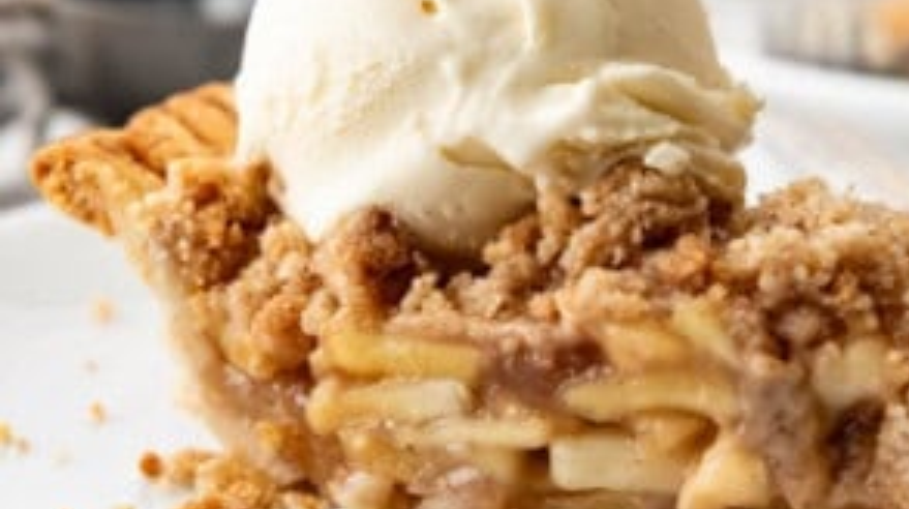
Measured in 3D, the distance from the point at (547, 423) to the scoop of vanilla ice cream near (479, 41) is 5.6 centimeters.
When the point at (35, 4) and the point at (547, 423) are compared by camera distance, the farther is the point at (35, 4).
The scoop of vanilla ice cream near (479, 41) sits 59.5 centimeters from the camera.
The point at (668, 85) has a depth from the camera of 59.8 centimeters.
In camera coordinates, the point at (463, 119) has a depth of 59.4 centimeters.
